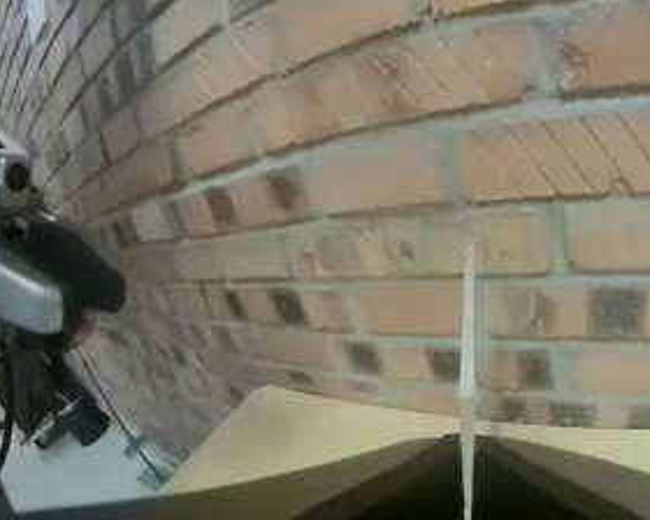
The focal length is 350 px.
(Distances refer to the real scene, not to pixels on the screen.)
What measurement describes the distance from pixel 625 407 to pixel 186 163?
0.504 meters

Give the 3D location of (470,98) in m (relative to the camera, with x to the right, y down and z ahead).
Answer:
(0.084, -0.104, 0.196)

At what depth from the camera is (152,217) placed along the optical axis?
505mm

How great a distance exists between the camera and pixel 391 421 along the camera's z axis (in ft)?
1.221

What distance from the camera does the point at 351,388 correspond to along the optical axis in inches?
16.29

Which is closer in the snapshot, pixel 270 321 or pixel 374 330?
pixel 374 330

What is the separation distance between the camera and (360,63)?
23.2 centimetres

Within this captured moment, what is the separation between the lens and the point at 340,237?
1.029ft

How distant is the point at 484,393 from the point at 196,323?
445mm

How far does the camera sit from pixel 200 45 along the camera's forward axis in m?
0.318

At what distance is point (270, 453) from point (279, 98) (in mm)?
369

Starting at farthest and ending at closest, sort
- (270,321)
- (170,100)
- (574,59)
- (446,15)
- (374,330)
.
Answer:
(270,321)
(170,100)
(374,330)
(446,15)
(574,59)

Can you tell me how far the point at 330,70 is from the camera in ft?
0.817

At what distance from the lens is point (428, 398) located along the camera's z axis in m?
0.346

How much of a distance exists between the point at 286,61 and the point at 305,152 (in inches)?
2.86

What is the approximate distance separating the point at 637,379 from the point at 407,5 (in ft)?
1.090

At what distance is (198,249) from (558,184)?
413mm

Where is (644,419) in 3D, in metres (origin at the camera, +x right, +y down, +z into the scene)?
(0.267, 0.148, 0.204)

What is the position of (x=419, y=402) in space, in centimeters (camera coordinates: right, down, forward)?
(9.4, 15.7, 35.8)

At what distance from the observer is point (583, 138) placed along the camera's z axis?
0.161 m

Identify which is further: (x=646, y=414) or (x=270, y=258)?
(x=270, y=258)

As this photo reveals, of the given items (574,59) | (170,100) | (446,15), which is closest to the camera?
(574,59)

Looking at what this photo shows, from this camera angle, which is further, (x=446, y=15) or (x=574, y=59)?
(x=446, y=15)
